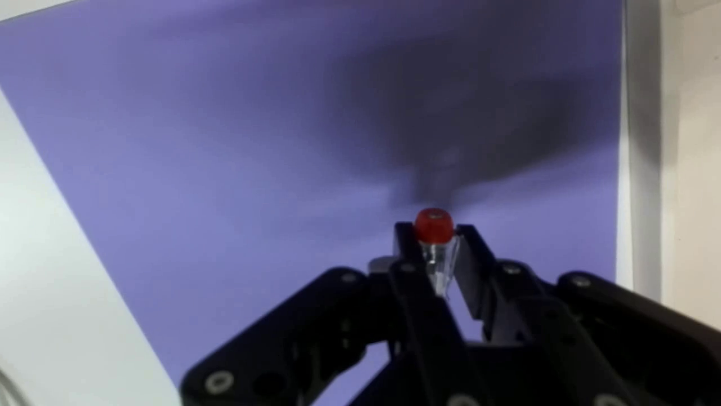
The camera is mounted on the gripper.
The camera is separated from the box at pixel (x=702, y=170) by 7.8 inches.
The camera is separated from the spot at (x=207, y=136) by 7.3 inches.
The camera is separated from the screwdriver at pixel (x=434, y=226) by 6.3 inches.
